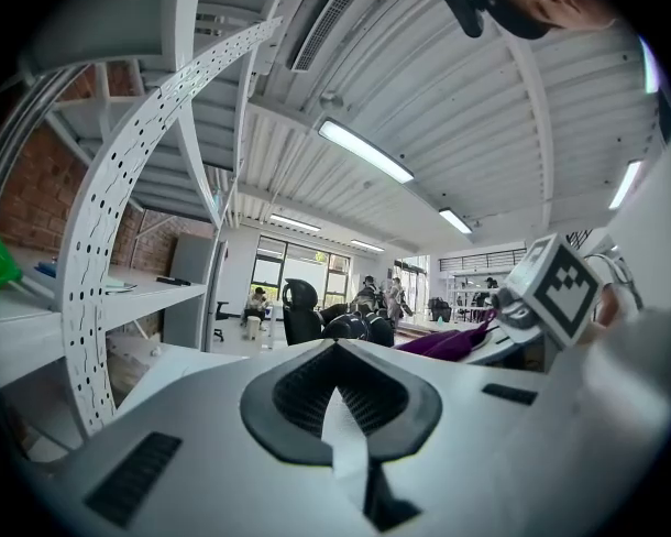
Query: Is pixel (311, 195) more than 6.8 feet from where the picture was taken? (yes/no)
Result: Yes
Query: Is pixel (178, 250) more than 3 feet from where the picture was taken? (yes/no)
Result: Yes
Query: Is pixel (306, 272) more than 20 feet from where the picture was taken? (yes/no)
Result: No
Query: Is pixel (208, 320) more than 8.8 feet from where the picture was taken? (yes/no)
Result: No
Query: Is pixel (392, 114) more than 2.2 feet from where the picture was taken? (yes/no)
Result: Yes
